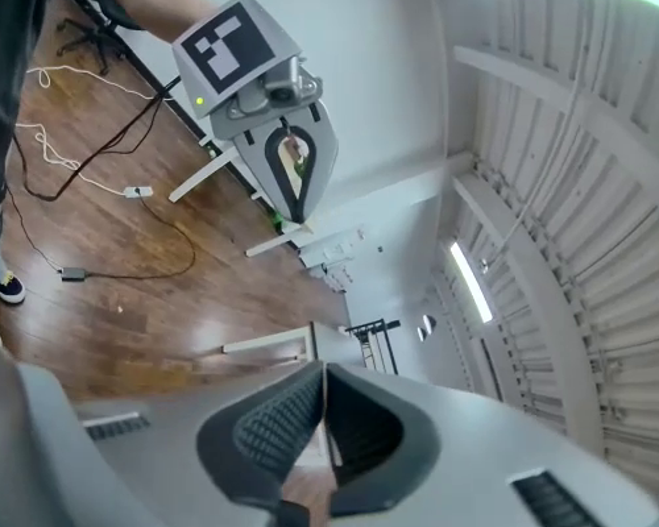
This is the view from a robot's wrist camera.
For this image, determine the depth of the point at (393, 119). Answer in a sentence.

The range from the camera to the point at (393, 119) is 193 cm.

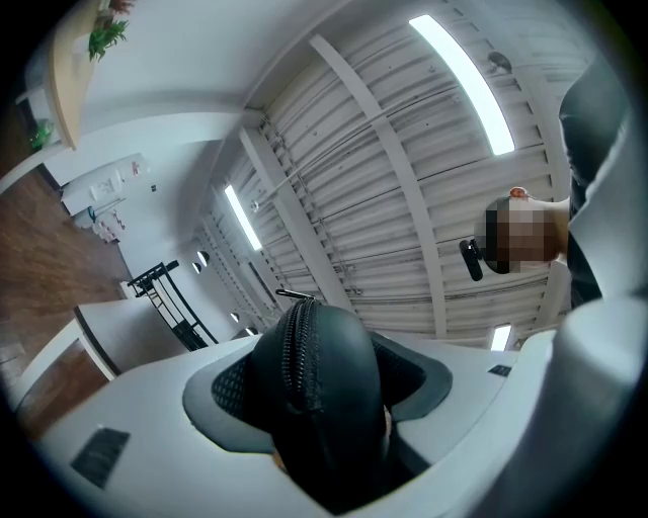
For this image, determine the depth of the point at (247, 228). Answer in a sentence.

The range from the camera to the point at (247, 228) is 241 cm.

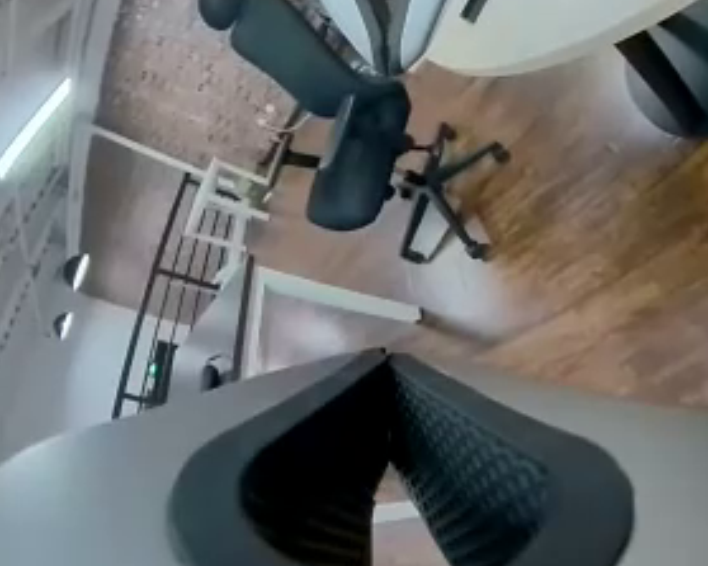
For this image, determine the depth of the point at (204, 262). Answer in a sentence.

The range from the camera to the point at (204, 262) is 512 cm.

